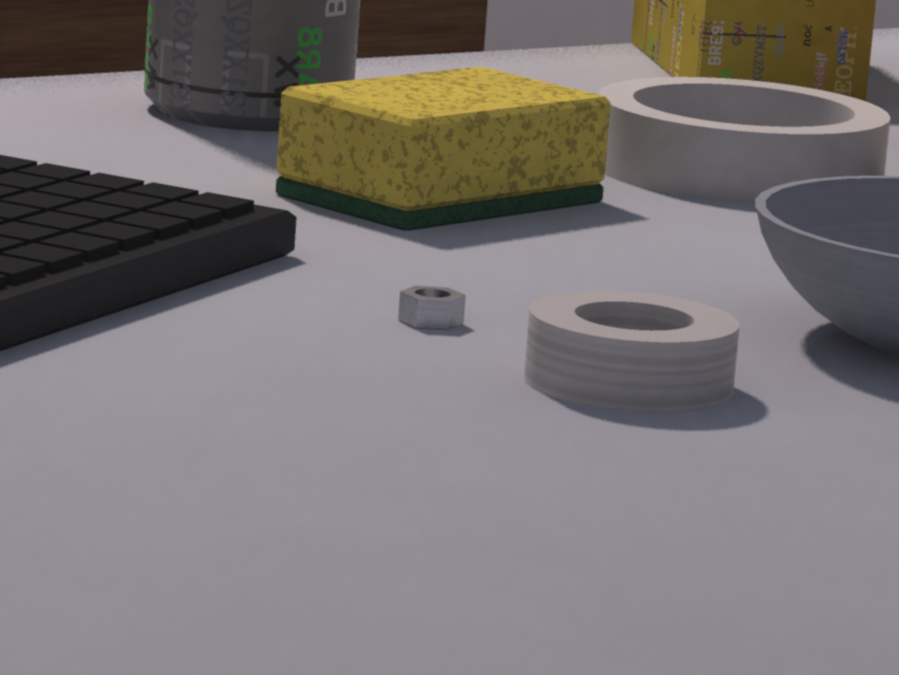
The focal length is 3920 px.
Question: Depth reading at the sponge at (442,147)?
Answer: 121.7cm

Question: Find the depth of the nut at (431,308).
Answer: 109.1cm

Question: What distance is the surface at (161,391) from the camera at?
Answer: 100.7cm

